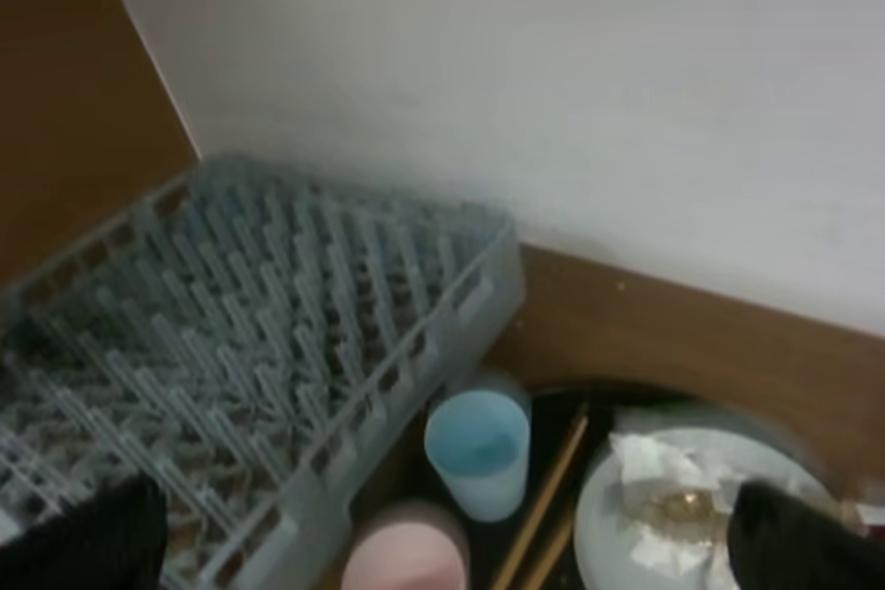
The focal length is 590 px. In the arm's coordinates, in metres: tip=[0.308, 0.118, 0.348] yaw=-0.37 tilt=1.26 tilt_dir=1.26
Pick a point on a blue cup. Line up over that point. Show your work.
Blue cup: at (478, 454)
Where the gripper would land: below the image
Gap right in the image ≈ -0.031 m
Gap up in the image ≈ 0.198 m
Image right, in the arm's axes = (cos(yaw), sin(yaw)) = (cos(-0.37), sin(-0.37)) = (0.932, -0.362)
Image up, in the arm's axes = (-sin(yaw), cos(yaw)) = (0.362, 0.932)
Move = gap right · image right + gap up · image up = -0.031 · (0.932, -0.362) + 0.198 · (0.362, 0.932) = (0.043, 0.196) m
Target = tip + move = (0.308, 0.118) + (0.043, 0.196) = (0.351, 0.314) m
Length of the move = √(0.043² + 0.196²) = 0.201 m
Already lined up (within 0.02 m)? 0.201 ≥ 0.02, so no
